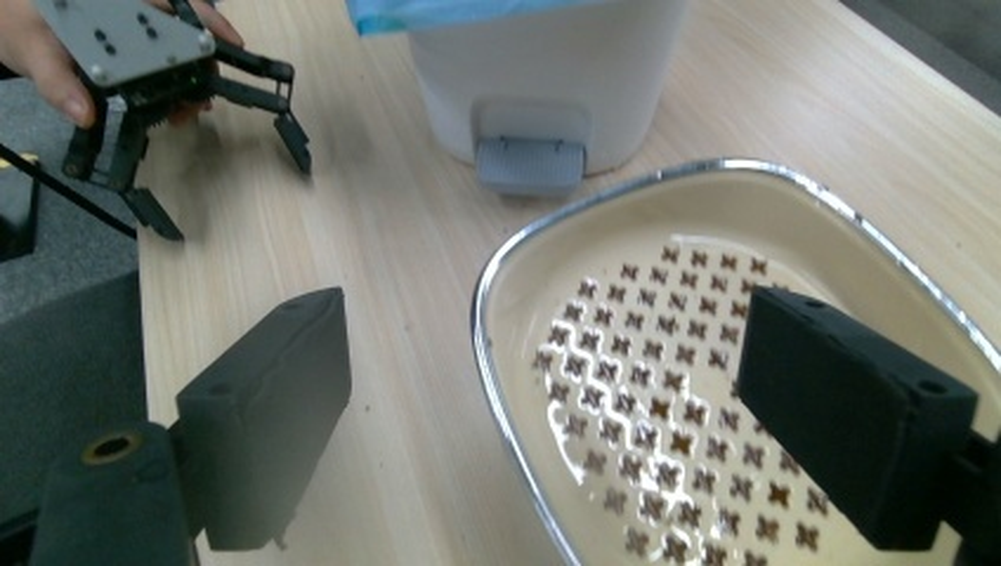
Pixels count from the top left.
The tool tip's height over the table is 0.17m.
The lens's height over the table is 0.27m.
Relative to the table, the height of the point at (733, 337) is 0.10m.
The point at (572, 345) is 0.10m above the table.
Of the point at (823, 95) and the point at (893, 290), the point at (893, 290) is higher.
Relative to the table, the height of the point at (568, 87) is 0.08m.
